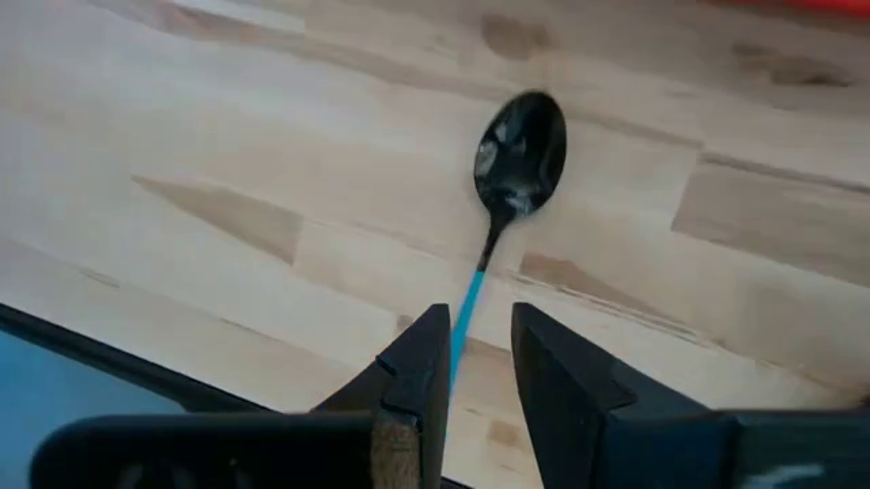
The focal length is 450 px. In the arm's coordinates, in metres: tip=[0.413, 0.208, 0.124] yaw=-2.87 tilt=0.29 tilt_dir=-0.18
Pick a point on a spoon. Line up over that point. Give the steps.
Spoon: at (519, 141)
Where the gripper would land: (528, 226)
Error right in the picture ≈ -0.005 m
Error up in the picture ≈ 0.042 m
Picture right, in the arm's axes = (cos(yaw), sin(yaw)) = (cos(-2.87), sin(-2.87)) = (-0.963, -0.268)
Picture up, in the arm's axes = (-sin(yaw), cos(yaw)) = (0.268, -0.963)
Move = error right × picture right + error up × picture up = -0.005 × (-0.963, -0.268) + 0.042 × (0.268, -0.963) = (0.016, -0.039) m
Goal = tip + move = (0.413, 0.208) + (0.016, -0.039) = (0.429, 0.169) m
Length of the move = √(0.016² + (-0.039)²) = 0.042 m
Lined up already (within 0.02 m)? 0.042 ≥ 0.02, so no
